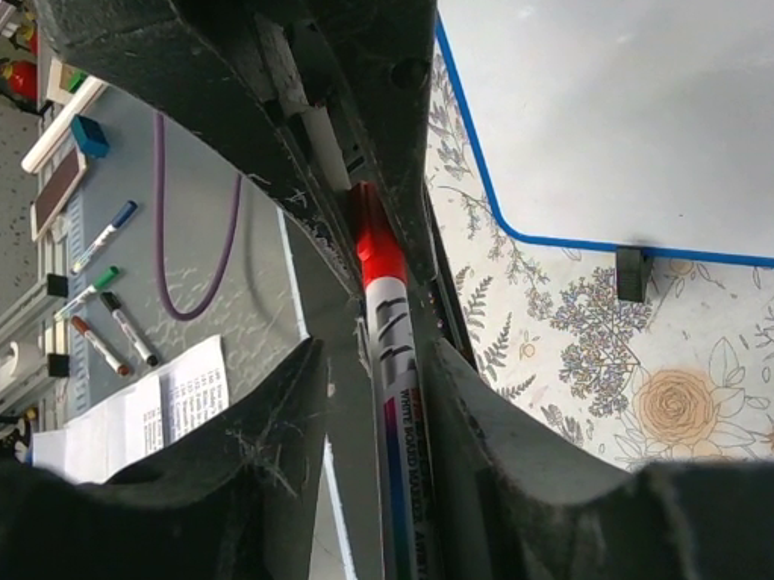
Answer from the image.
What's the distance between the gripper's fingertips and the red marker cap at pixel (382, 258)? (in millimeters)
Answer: Approximately 27 millimeters.
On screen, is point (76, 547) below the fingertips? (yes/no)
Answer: Yes.
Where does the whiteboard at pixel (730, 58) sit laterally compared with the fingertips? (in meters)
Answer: 0.143 meters to the right to line up with the whiteboard at pixel (730, 58).
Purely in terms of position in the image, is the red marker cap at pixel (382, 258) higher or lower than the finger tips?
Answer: The red marker cap at pixel (382, 258) is higher in the image.
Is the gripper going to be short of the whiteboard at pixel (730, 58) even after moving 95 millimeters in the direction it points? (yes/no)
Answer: yes
